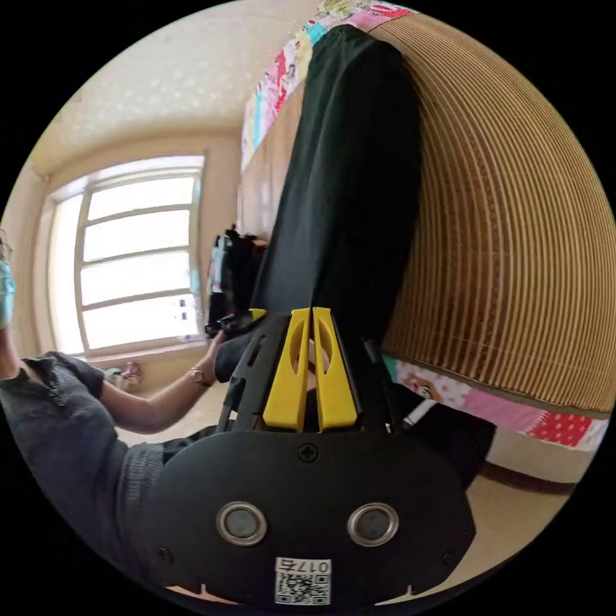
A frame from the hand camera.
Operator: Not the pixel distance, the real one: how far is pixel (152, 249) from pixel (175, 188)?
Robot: about 595 millimetres
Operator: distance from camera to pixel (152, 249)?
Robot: about 1171 millimetres
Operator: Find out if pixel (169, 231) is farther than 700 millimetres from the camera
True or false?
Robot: true
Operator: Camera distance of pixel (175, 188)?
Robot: about 1120 millimetres
